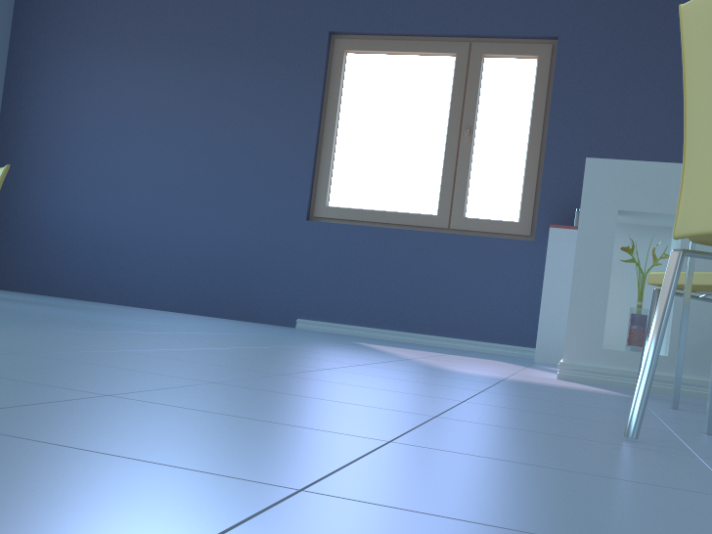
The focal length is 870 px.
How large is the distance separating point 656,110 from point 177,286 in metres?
3.25

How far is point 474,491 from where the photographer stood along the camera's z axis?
0.80m

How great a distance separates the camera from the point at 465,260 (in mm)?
5446

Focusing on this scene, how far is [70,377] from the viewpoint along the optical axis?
1306 mm

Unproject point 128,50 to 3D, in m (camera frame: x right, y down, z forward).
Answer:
(-1.62, -1.54, 6.15)

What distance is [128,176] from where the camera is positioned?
19.9ft

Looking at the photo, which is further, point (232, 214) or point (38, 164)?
point (38, 164)

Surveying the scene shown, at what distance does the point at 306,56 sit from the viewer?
19.1 ft

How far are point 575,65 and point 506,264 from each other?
4.20 feet

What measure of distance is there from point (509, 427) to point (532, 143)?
4.29 meters

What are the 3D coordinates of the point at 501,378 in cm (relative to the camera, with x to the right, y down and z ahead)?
(46, 35, 275)

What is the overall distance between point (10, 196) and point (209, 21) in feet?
6.42

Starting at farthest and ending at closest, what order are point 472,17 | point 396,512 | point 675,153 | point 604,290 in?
1. point 472,17
2. point 675,153
3. point 604,290
4. point 396,512

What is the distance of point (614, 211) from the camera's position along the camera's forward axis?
312 cm

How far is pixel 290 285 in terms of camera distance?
5713 mm

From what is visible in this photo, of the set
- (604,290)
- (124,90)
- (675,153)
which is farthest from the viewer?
(124,90)

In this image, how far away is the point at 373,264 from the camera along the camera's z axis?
5589mm

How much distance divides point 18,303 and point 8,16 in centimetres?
326

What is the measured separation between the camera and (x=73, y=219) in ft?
20.2

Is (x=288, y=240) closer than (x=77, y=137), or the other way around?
(x=288, y=240)

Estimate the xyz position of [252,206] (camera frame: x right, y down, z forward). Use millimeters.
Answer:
(-695, -404, 5824)

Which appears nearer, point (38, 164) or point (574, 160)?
point (574, 160)

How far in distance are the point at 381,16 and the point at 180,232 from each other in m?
1.97
